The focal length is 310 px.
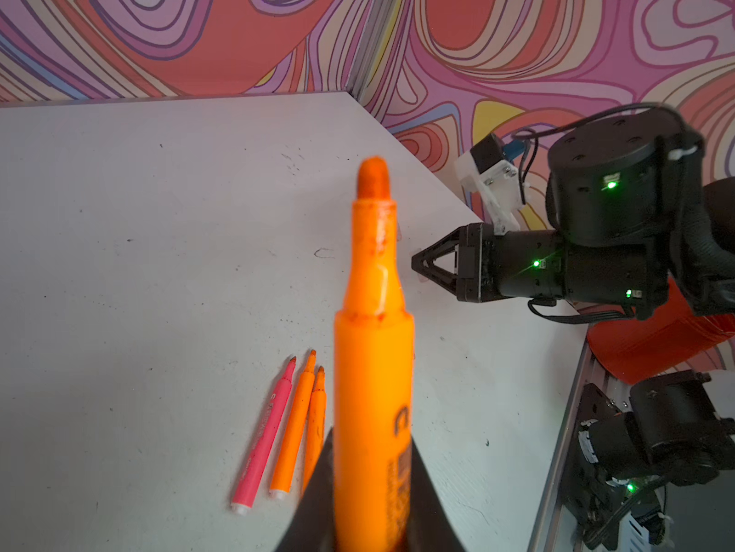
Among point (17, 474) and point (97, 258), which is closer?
point (17, 474)

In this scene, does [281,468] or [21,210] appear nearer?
[281,468]

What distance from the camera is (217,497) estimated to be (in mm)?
238

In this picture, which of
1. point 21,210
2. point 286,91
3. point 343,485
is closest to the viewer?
point 343,485

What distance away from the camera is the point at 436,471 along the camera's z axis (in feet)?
1.036

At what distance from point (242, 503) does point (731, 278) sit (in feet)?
1.154

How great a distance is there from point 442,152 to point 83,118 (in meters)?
0.631

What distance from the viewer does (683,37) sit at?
1.404ft

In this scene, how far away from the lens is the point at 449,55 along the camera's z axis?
2.060ft

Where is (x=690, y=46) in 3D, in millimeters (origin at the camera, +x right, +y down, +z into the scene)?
(451, -300, 427)

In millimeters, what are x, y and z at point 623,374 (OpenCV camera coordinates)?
(423, 151, 513)

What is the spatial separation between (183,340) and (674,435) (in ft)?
1.586

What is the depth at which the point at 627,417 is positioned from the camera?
0.372 metres

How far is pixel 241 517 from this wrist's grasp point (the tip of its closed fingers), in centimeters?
20.9

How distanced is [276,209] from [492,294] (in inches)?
11.89

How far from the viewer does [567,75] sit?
20.54 inches

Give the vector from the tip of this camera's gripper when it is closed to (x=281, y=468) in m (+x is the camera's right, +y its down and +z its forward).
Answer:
(-0.069, 0.097, 0.159)

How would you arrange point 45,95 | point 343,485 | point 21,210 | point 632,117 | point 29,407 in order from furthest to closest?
point 45,95 > point 21,210 > point 29,407 > point 632,117 > point 343,485

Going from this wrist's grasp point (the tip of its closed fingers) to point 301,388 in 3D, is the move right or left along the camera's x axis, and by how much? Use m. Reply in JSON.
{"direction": "left", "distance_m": 0.063}

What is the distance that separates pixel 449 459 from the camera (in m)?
0.329

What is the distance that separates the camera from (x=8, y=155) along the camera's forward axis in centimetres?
32.1

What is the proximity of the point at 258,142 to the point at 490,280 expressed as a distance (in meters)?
0.416

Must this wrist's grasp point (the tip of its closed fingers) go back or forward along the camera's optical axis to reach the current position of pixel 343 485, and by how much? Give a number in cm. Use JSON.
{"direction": "back", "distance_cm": 4.1}

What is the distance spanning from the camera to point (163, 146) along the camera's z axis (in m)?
0.411

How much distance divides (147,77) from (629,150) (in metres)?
0.600

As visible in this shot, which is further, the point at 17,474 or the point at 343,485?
the point at 17,474

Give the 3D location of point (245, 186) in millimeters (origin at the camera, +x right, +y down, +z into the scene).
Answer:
(-170, -118, 432)
